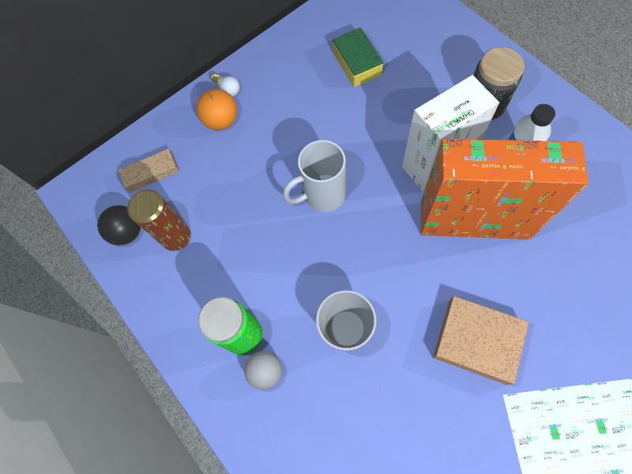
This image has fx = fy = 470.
(1) Tell me the distance from the viewpoint to the cup near (x=346, y=320). Use centimetres. Roughly is fine. Answer in a sentence.
Solution: Its depth is about 73 cm.
(2) How long would a straight line from the bulb near (x=227, y=84) to the cup near (x=346, y=320) be? Use centimetres. Roughly is fine. Tell me briefly.
Solution: 48 cm
(3) Is the ball near (x=117, y=226) less than 100 cm out from the lens? (Y/N)
Solution: Y
(4) what's the real distance the ball near (x=117, y=226) to the spot at (x=42, y=268)
Use centimetres. Roughly is fine. Answer in a sentence.
Solution: The distance is about 108 cm.
(5) Seen from the camera, which is farther off, the bulb near (x=227, y=84) or the spot at (x=425, y=225)? Answer in a sentence.
Solution: The bulb near (x=227, y=84), it's more distant.
(6) Give the depth of the spot at (x=414, y=386) relative to the camera. Use centimetres. Roughly is fine. Tell me briefly.
Solution: 70 cm.
